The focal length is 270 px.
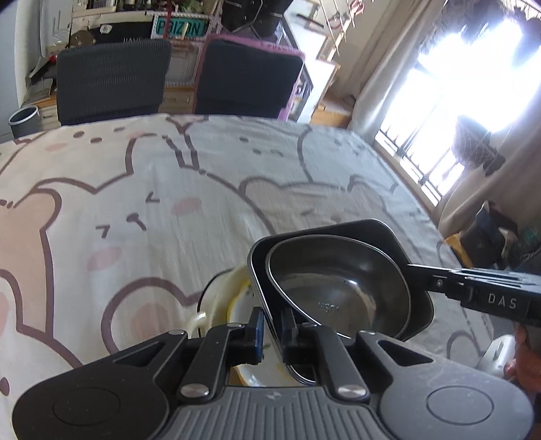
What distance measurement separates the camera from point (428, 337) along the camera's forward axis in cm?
34.7

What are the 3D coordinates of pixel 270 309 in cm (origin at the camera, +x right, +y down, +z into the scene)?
(0.0, 5.0, 14.3)

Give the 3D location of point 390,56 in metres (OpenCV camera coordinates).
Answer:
(1.223, -1.748, 2.177)

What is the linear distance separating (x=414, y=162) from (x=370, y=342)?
115.09 inches

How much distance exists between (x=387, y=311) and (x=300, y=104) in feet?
8.213

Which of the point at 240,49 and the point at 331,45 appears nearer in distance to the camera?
the point at 240,49

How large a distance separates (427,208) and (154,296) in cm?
262.8

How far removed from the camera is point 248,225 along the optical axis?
384 millimetres

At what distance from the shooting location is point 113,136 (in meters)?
0.426

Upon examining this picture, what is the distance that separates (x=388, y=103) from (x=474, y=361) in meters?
2.814

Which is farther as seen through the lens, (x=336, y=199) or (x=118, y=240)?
(x=336, y=199)

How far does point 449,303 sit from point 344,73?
9.918 feet

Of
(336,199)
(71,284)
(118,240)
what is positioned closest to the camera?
(71,284)

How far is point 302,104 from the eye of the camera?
238.0 centimetres

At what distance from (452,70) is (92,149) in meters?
2.729

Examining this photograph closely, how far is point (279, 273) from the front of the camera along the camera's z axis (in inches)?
6.54

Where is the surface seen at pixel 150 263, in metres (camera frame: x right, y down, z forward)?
(-0.145, 0.050, 0.294)

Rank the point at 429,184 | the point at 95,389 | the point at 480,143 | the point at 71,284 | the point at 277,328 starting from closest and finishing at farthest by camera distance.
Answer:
the point at 95,389, the point at 277,328, the point at 71,284, the point at 480,143, the point at 429,184

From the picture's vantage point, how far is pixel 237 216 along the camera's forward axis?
389 millimetres

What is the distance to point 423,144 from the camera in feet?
7.856

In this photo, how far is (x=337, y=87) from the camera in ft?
9.339

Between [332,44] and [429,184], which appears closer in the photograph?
[332,44]

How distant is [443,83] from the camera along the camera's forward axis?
78.47 inches
